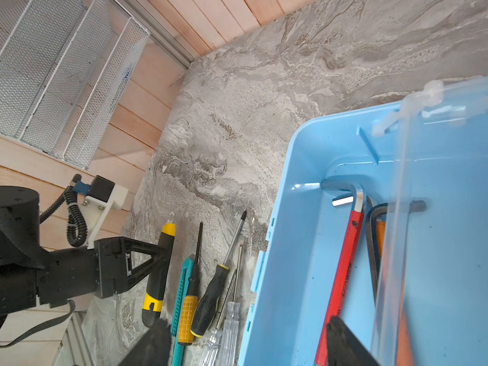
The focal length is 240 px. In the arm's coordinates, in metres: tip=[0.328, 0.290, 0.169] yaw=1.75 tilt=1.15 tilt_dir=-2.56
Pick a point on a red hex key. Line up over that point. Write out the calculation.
Red hex key: at (343, 267)
Going straight down, the gripper lands at: (364, 336)
Error right in the image ~ 0.000 m
Error up in the image ~ 0.049 m
Image right, in the arm's axes = (cos(yaw), sin(yaw)) = (cos(1.75), sin(1.75)) = (-0.178, 0.984)
Image up, in the arm's axes = (-sin(yaw), cos(yaw)) = (-0.984, -0.178)
Move = error right * image right + error up * image up = 0.000 * (-0.178, 0.984) + 0.049 * (-0.984, -0.178) = (-0.048, -0.009) m
New position = tip + move = (0.328, 0.290) + (-0.048, -0.009) = (0.280, 0.281) m
Length of the move = sqrt((-0.048)**2 + (-0.009)**2) = 0.049 m
Lined up already (within 0.02 m)? 0.049 >= 0.02, so no
